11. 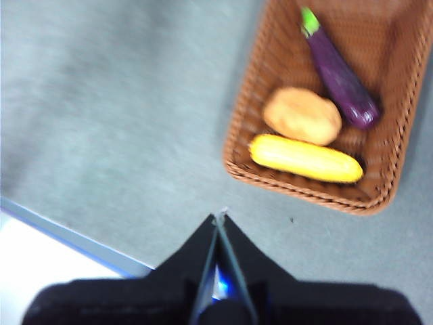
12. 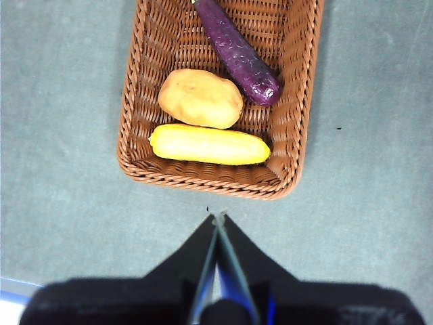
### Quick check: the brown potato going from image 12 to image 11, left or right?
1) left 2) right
2

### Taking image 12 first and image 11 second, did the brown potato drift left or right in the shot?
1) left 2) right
2

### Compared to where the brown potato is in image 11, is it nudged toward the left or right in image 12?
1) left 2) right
1

